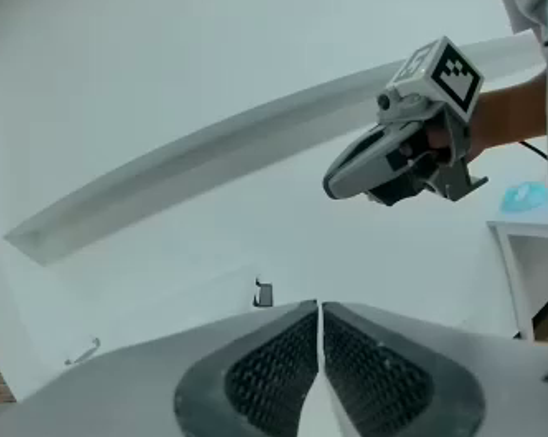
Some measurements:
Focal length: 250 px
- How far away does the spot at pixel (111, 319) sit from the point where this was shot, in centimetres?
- 90.0cm
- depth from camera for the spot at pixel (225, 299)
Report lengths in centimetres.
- 87.4cm
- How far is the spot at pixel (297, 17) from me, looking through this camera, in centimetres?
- 59.7cm
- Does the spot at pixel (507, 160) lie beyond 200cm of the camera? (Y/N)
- N
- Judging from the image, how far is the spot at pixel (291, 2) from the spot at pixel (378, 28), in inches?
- 11.5in
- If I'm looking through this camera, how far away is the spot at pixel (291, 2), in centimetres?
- 58.7cm
